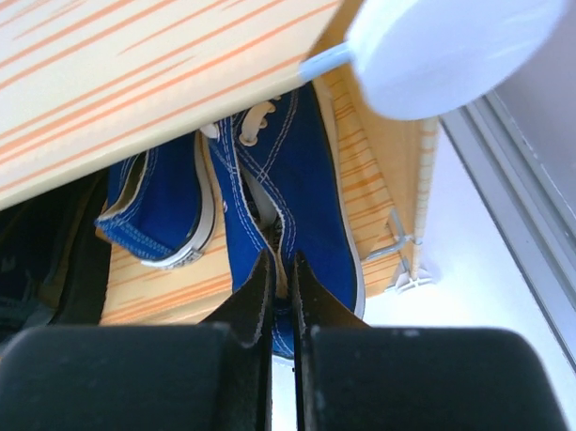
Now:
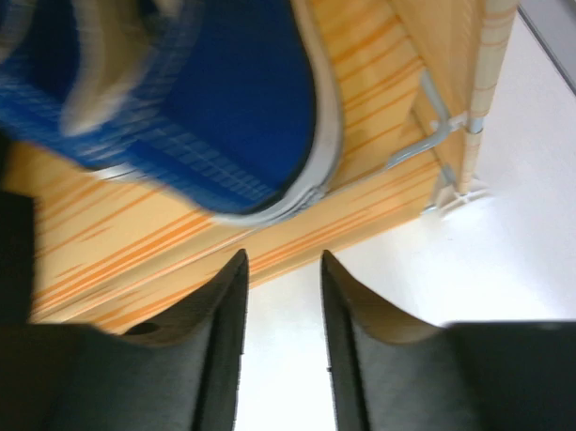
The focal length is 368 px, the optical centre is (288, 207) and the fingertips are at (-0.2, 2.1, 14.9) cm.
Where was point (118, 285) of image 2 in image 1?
[174, 314]
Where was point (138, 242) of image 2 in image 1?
[184, 289]
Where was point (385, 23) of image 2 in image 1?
[374, 176]
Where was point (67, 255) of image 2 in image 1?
[129, 290]
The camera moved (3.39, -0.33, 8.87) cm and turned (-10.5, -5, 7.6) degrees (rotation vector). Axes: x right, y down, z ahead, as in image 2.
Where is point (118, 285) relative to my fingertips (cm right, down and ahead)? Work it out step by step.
Match in image 1: (174, 314)
Lens distortion: small
Without the rotation = (174, 314) rotated by (10.5, 5, -7.6) degrees = (222, 254)
Shift in x = 222 − 118 = 104 px
Pixels from centre = 222 − 288 = -66 px
Depth = (focal length × move right − pixels from centre × move ahead) / shift = (368 × 3.39 − (-66) × 8.87) / 104 = (1247.52 − (-585.42)) / 104 = 1832.94 / 104 = 17.6 cm
Right of the camera = (x − centre x) × depth / focal length = (118 − 288) × 17.6 / 368 = -8.1 cm
Down from the camera = (y − centre y) × depth / focal length = (285 − 207) × 17.6 / 368 = 3.7 cm
Offset = (right, down, depth) − fingertips = (-8.1, 3.7, 17.6) − (-0.2, 2.1, 14.9) = (-7.9, 1.6, 2.7) cm
Between the fingers? no
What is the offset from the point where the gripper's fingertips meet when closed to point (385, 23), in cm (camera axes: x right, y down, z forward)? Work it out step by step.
Match in image 1: (374, 176)
Lens distortion: small
Without the rotation = (374, 176) rotated by (10.5, 5, -7.6) degrees = (403, 90)
Shift in y = 90 − 23 = 67 px
Pixels from centre = 90 − 207 = -117 px
Depth = (focal length × move down − pixels from centre × move ahead) / shift = (368 × (-0.33) − (-117) × 8.87) / 67 = (-121.44 − (-1037.79)) / 67 = 916.35 / 67 = 13.7 cm
Right of the camera = (x − centre x) × depth / focal length = (385 − 288) × 13.7 / 368 = 3.6 cm
Down from the camera = (y − centre y) × depth / focal length = (23 − 207) × 13.7 / 368 = -6.8 cm
Offset = (right, down, depth) − fingertips = (3.6, -6.8, 13.7) − (-0.2, 2.1, 14.9) = (3.8, -8.9, -1.2) cm
Between the fingers? no
